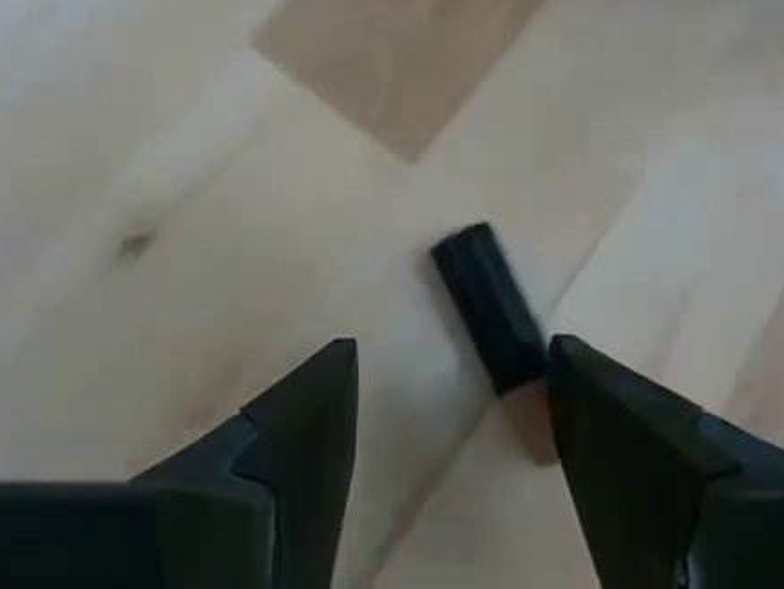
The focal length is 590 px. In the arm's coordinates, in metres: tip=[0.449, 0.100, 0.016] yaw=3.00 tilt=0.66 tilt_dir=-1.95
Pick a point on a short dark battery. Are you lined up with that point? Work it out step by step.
Short dark battery: pixel (491, 307)
Where the gripper would land if it went straight down: (434, 372)
Error right in the picture ≈ 0.010 m
Error up in the picture ≈ 0.014 m
Picture right, in the arm's axes = (cos(yaw), sin(yaw)) = (cos(3.00), sin(3.00)) = (-0.990, 0.141)
Picture up, in the arm's axes = (-sin(yaw), cos(yaw)) = (-0.141, -0.990)
Move = error right × picture right + error up × picture up = 0.010 × (-0.990, 0.141) + 0.014 × (-0.141, -0.990) = (-0.012, -0.012) m
New position = tip + move = (0.449, 0.100) + (-0.012, -0.012) = (0.437, 0.088) m
Distance to move = √((-0.012)² + (-0.012)²) = 0.017 m
Lined up (within 0.02 m)? 0.017 < 0.02, so yes
